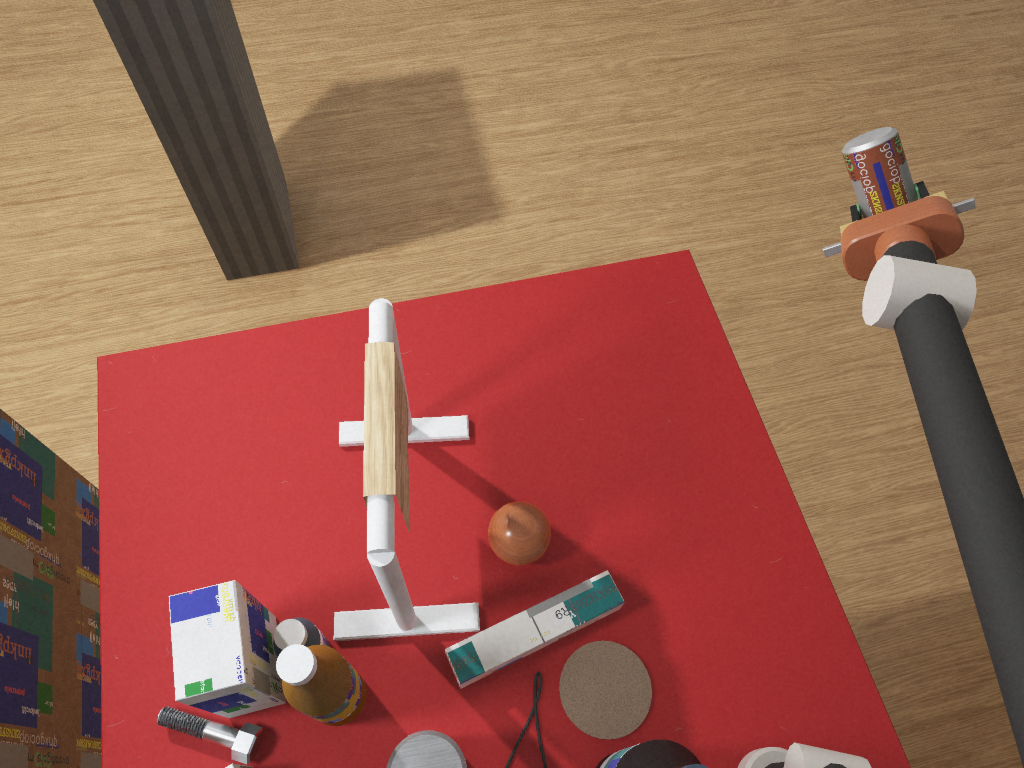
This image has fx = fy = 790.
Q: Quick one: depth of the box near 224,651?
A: 27.8 inches
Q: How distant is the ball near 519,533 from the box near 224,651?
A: 12.6 inches
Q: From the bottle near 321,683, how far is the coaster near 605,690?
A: 12.8 inches
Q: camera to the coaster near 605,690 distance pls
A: 33.9 inches
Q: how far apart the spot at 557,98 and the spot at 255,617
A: 82.1 inches
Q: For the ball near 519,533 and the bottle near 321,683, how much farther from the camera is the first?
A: 7.1 inches
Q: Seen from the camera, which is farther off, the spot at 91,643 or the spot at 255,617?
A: the spot at 91,643
